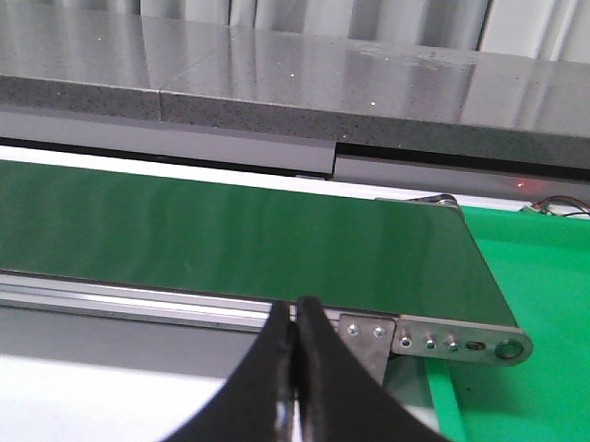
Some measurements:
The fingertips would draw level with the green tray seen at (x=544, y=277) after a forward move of 296 millimetres.
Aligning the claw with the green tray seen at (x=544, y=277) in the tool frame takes 239 millimetres right and 145 millimetres down.
